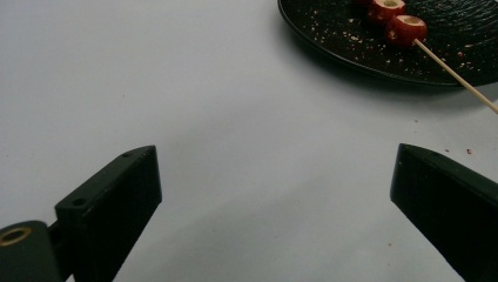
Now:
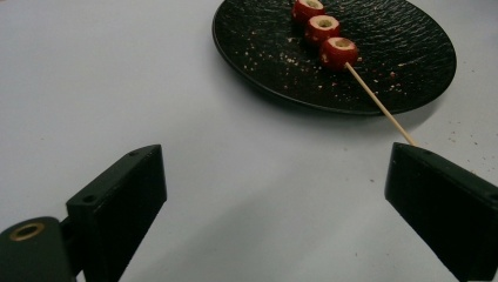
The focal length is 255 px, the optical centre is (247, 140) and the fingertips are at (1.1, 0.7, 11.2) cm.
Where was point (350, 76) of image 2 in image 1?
[418, 52]
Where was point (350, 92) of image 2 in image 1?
[419, 67]
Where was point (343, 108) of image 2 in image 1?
[417, 78]
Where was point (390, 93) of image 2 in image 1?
[461, 70]
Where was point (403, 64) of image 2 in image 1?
[470, 45]
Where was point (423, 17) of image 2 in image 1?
[488, 2]
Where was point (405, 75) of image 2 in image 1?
[474, 55]
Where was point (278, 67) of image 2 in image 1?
[344, 43]
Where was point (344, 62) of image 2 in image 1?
[413, 39]
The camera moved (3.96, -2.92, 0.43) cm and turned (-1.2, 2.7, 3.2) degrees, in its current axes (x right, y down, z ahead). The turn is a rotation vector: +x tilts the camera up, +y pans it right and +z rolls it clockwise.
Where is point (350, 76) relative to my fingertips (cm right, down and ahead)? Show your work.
Same point in image 1: (418, 52)
Lens distortion: small
Corrected for the turn = (418, 52) rotated by (1.2, -2.7, -3.2) degrees = (397, 40)
Shift in x = 397 - 350 = 47 px
Pixels from centre = 397 - 247 = 150 px
Depth = (focal length * move right - pixels from centre * move ahead) / shift = (255 * 3.96 - 150 * 0.43) / 47 = (1009.8 - 64.5) / 47 = 945.3 / 47 = 20.1 cm
Right of the camera = (x - centre x) * depth / focal length = (350 - 247) * 20.1 / 255 = 8.1 cm
Down from the camera = (y - centre y) * depth / focal length = (76 - 140) * 20.1 / 255 = -5.0 cm
Offset = (right, down, depth) - fingertips = (8.1, -5.0, 20.1) - (1.1, 0.7, 11.2) = (7.0, -5.7, 8.9) cm
Would the fingertips close on that exact spot? no
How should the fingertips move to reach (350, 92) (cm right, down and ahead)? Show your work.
Same point in image 1: (419, 67)
Lens distortion: small
Corrected for the turn = (419, 67) rotated by (1.2, -2.7, -3.2) degrees = (399, 54)
Shift in x = 399 - 350 = 49 px
Pixels from centre = 399 - 247 = 152 px
Depth = (focal length * move right - pixels from centre * move ahead) / shift = (255 * 3.96 - 152 * 0.43) / 49 = (1009.8 - 65.36) / 49 = 944.44 / 49 = 19.3 cm
Right of the camera = (x - centre x) * depth / focal length = (350 - 247) * 19.3 / 255 = 7.8 cm
Down from the camera = (y - centre y) * depth / focal length = (92 - 140) * 19.3 / 255 = -3.6 cm
Offset = (right, down, depth) - fingertips = (7.8, -3.6, 19.3) - (1.1, 0.7, 11.2) = (6.7, -4.3, 8.1) cm
Would the fingertips close on that exact spot? no
